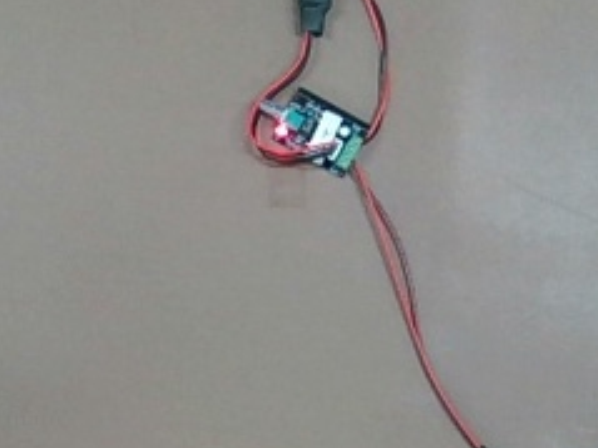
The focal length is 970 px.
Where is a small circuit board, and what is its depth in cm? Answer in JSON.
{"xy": [319, 126], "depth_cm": 57.3}
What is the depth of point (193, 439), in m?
0.600
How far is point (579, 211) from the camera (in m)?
0.591
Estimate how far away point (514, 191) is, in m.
0.589
